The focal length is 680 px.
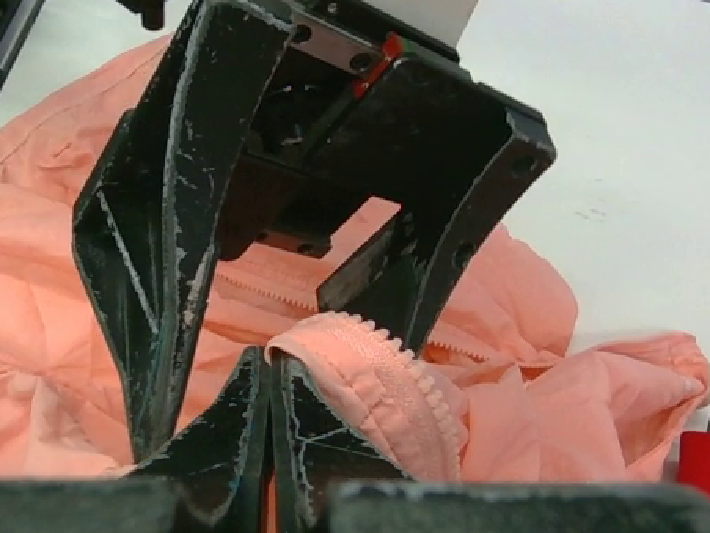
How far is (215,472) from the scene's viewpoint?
7.8cm

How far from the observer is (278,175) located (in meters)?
0.208

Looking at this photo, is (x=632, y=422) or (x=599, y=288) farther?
(x=599, y=288)

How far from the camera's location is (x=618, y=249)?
0.545 m

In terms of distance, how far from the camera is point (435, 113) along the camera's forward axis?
0.199 meters

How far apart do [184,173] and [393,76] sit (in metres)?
0.065

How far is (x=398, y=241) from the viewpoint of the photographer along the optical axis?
224mm

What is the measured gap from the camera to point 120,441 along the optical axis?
0.339 meters

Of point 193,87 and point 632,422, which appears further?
point 632,422

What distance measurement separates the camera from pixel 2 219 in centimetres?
38.7

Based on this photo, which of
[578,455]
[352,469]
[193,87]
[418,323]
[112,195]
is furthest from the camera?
[578,455]

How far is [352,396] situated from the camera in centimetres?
13.7

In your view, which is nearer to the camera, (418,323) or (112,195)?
(112,195)

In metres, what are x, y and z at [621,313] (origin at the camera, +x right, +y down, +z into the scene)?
(0.189, 0.034, 0.511)

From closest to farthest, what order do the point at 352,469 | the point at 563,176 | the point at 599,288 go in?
the point at 352,469, the point at 599,288, the point at 563,176

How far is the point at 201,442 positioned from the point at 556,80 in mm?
608

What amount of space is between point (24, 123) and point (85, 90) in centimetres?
5.2

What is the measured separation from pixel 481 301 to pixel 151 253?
0.268 m

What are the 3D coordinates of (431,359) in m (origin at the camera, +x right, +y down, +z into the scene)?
(0.044, 0.055, 0.407)

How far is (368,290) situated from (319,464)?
0.144 metres

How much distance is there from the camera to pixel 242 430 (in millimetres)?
93

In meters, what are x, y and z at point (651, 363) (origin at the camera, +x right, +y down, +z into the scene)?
(0.177, 0.059, 0.430)

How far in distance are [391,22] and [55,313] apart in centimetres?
28.5
